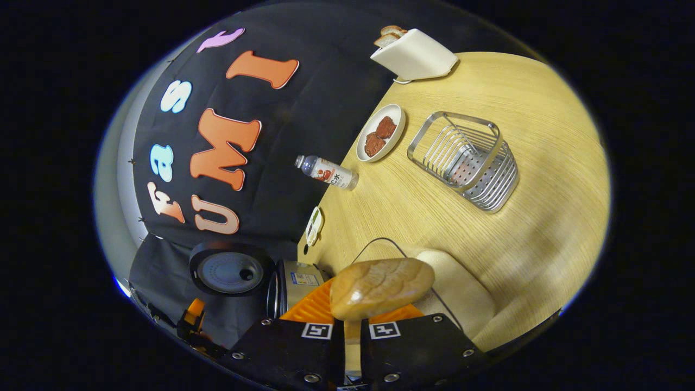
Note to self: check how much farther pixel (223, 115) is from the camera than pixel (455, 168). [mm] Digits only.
266
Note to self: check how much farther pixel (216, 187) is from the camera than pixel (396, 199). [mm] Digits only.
303
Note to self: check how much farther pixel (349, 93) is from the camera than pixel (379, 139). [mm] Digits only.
106
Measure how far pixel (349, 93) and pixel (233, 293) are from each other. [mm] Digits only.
909
